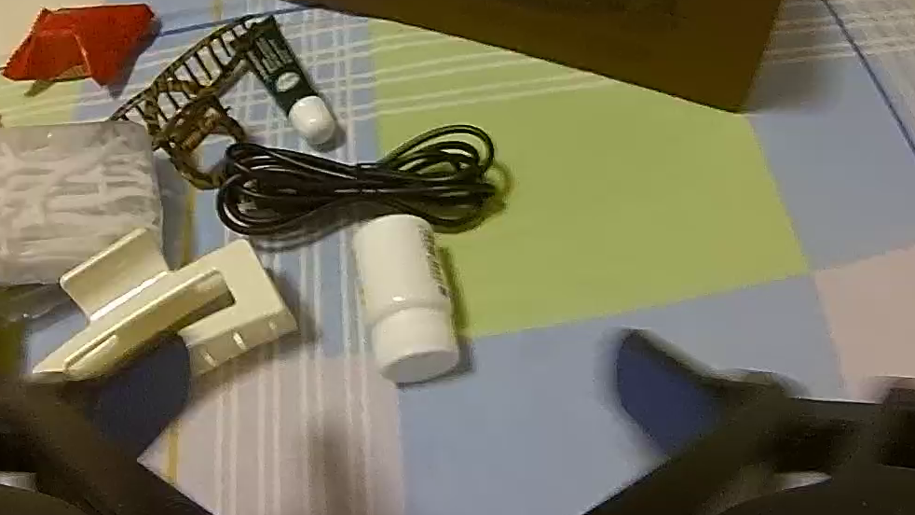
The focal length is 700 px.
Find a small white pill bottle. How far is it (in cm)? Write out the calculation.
Location: (408, 299)
Endpoints: (389, 217), (424, 383)
Apparent size = √((424 - 389)² + (383 - 217)²) = 170 px
Physical size ≈ 5.3 cm
Distance = focal length × physical size / apparent size = 700 × 5.3 / 170 = 21.8 cm
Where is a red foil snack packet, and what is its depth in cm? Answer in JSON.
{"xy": [82, 47], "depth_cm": 29.4}
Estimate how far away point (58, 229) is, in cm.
21.9
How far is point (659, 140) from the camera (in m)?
0.253
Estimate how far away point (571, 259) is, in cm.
22.9
